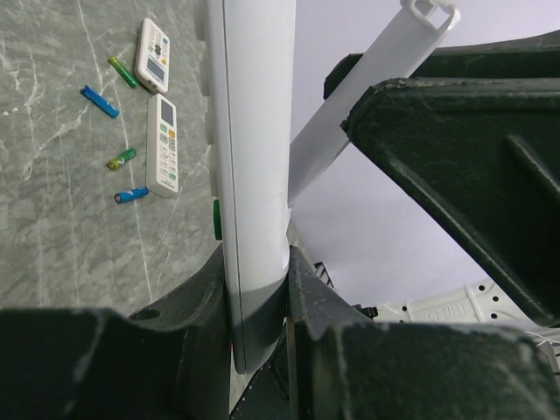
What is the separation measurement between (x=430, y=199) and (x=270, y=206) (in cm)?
3.8

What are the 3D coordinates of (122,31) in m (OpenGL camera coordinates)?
(-0.220, 0.254, -0.477)

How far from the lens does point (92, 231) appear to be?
31.6cm

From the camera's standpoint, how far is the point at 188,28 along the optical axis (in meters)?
0.680

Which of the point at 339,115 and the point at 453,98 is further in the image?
the point at 339,115

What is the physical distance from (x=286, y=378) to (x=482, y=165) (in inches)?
19.07

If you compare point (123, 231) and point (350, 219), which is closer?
point (123, 231)

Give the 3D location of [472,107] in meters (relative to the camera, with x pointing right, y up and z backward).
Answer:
(0.040, 0.022, -0.070)

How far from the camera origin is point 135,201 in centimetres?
37.8

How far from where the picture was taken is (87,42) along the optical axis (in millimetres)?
407

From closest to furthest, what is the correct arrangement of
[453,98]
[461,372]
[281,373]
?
[461,372], [453,98], [281,373]

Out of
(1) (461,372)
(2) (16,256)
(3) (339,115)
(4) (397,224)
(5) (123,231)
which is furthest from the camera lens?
(4) (397,224)

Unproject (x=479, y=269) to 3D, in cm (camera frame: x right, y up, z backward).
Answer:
(43.4, -12.3, -73.3)

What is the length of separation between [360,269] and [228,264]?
761 millimetres

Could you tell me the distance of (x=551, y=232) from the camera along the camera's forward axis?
0.087m

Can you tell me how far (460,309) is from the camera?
45.4 cm

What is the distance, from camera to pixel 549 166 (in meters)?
0.079

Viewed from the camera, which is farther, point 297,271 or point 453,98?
point 297,271

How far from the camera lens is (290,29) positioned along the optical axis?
2.60 inches

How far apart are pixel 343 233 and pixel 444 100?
2.466 feet

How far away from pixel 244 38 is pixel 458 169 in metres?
0.055

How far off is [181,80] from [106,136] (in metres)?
0.244

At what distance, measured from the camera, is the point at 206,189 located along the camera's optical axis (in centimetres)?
51.7
